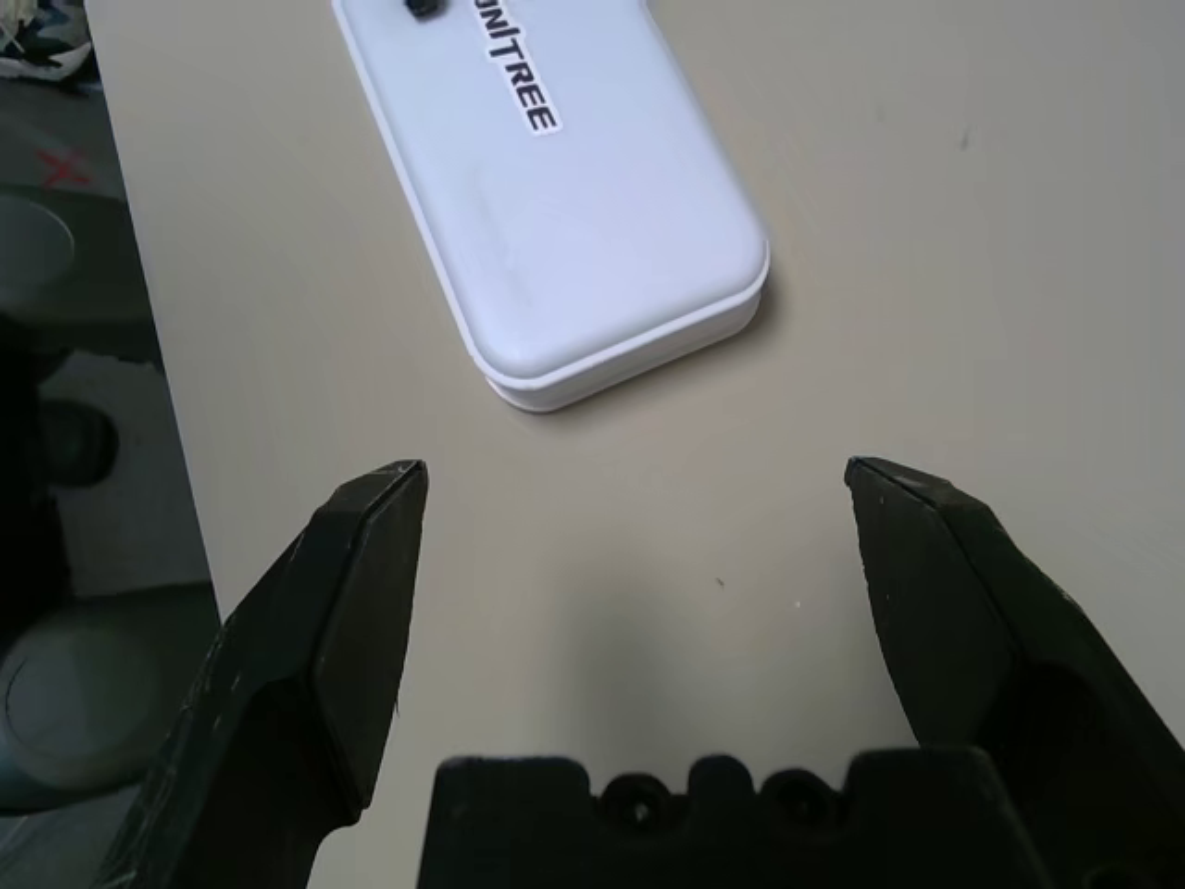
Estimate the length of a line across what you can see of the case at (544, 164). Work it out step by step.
Real size ≈ 8.9 cm
Opposite edges: (415, 216), (696, 104)
Size in pixels = √((696 − 415)² + (216 − 104)²) = 302 px
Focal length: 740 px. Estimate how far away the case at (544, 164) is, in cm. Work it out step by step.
Distance = focal length × real size / size in pixels = 740 × 8.9 / 302 = 21.8 cm
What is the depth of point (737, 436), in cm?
20.1
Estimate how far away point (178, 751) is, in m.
0.07
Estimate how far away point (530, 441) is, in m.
0.21
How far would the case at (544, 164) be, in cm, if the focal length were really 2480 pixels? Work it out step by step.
Distance = focal length × real size / size in pixels = 2480 × 8.9 / 302 = 73.1 cm
